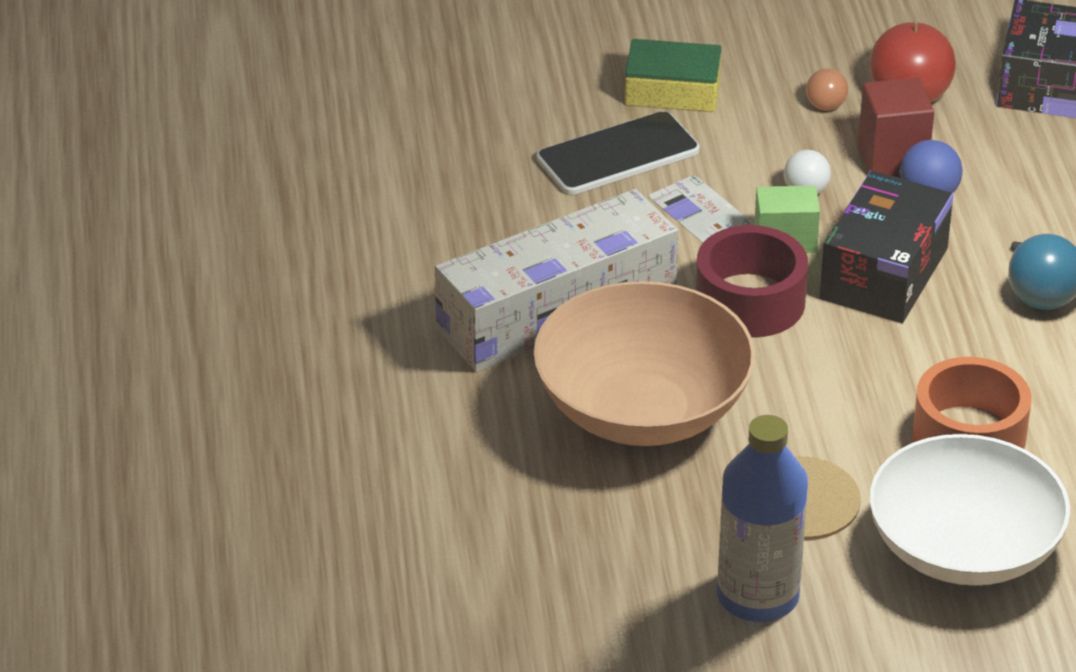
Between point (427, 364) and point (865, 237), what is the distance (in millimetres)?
398

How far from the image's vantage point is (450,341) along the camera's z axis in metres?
2.845

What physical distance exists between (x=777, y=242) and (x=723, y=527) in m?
0.407

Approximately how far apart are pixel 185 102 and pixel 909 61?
2.246 ft

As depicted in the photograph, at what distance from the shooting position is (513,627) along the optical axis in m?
2.588

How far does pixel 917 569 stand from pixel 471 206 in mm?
616

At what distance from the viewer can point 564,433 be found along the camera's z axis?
276.0 cm

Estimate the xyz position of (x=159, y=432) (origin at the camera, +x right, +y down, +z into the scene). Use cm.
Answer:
(-31.9, 8.1, 276.1)

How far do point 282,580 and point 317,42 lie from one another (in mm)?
738

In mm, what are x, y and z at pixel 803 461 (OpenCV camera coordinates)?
(221, 105, 2728)

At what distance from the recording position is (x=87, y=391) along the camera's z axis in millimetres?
2800

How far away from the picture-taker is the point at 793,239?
288.0cm

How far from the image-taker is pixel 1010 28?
3.099 meters

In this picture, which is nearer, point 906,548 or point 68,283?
point 906,548

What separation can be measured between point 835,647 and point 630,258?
44.0 cm

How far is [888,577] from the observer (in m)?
2.630

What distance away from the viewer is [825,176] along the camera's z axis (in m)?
2.981

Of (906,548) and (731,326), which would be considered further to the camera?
(731,326)

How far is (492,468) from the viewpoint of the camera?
272.7 centimetres

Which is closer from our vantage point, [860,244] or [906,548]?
[906,548]

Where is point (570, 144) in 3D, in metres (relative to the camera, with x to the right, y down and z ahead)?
(0.030, -0.179, 3.050)
